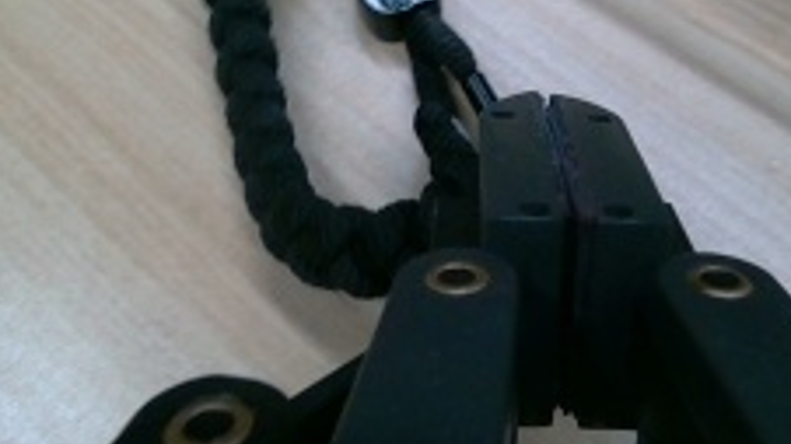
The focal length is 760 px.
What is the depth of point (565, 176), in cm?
8.5
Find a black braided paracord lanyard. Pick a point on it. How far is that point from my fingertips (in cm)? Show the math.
Where the fingertips would meet: pixel (541, 176), depth ≈ 11.2 cm
Black braided paracord lanyard: pixel (344, 246), depth ≈ 9.1 cm
Ahead = object depth - fingertip depth = 9.1 - 11.2 = -2.1 cm
Right of the fingertips ≈ -2.5 cm
Down from the fingertips ≈ 0.7 cm
Total distance = √(ahead² + right² + down²) = √((-2.1)² + (-2.5)² + 0.7²) = 3.3 cm
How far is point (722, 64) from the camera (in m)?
0.13
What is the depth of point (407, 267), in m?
0.07
